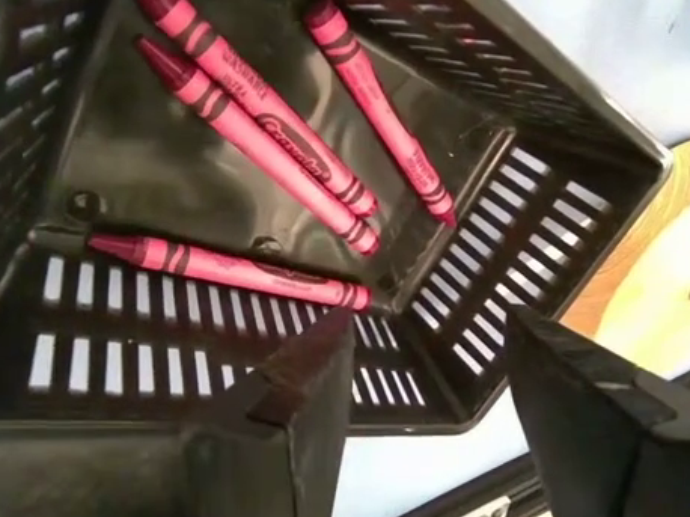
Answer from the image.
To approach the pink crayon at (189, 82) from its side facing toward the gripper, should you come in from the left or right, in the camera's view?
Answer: Right.
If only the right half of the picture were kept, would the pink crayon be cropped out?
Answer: Yes.
